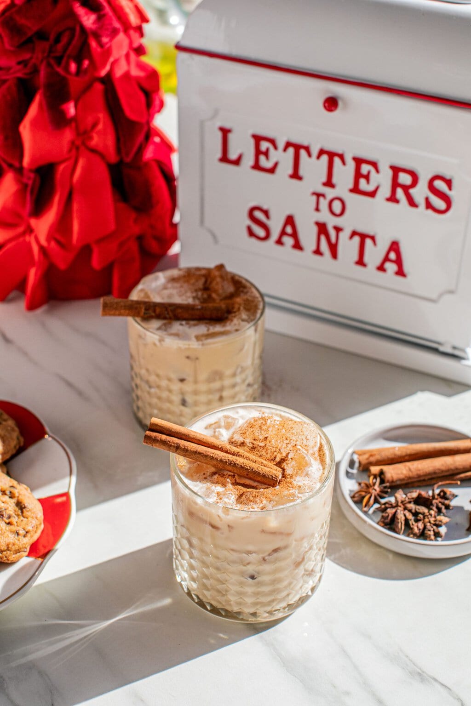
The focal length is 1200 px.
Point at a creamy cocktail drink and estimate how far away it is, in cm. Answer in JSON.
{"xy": [253, 518], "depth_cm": 61.6}
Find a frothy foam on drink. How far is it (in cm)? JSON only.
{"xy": [266, 445], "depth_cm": 65.4}
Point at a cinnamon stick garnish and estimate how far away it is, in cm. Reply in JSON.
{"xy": [213, 458], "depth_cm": 63.2}
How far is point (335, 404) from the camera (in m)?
0.811
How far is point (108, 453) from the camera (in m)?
0.768
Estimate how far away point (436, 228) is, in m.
0.778
